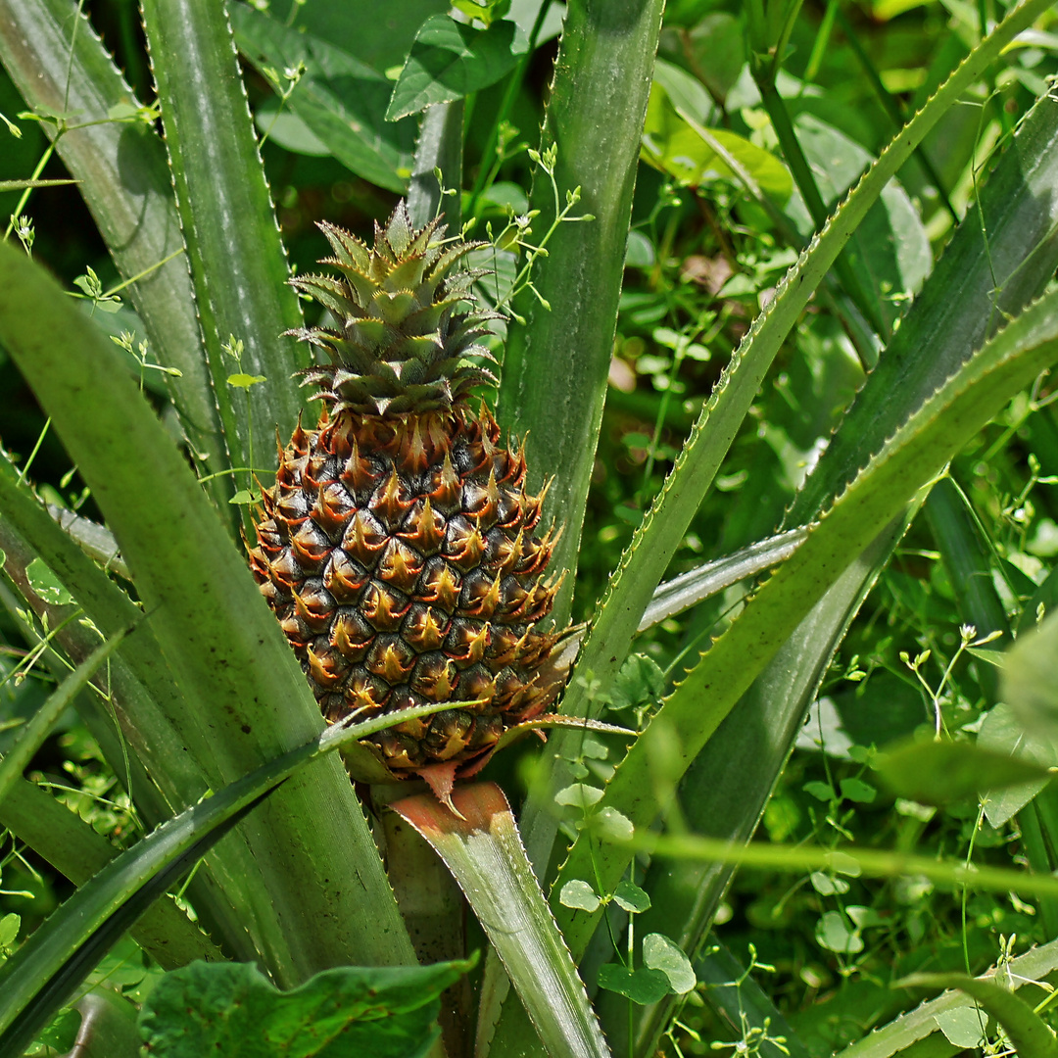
Planning a pinch grasp on the pineapple crown at column 397, row 319: how wide is it? Answer: 8.9 cm.
Give me the depth of the pineapple crown at column 397, row 319. Answer: 64.9 cm.
Next: overall length of the small green leaflet at column 453, row 63. Answer: 7.7 cm.
Figure out the length of the pineapple at column 410, row 512. Answer: 24.1 cm.
depth check: the small green leaflet at column 453, row 63 vs the pineapple at column 410, row 512, which is farther Answer: The small green leaflet.
Determine whether the pineapple at column 410, row 512 is wider than 22 cm. (Y/N) Answer: N.
The small green leaflet at column 453, row 63: how wide? Answer: 4.3 cm.
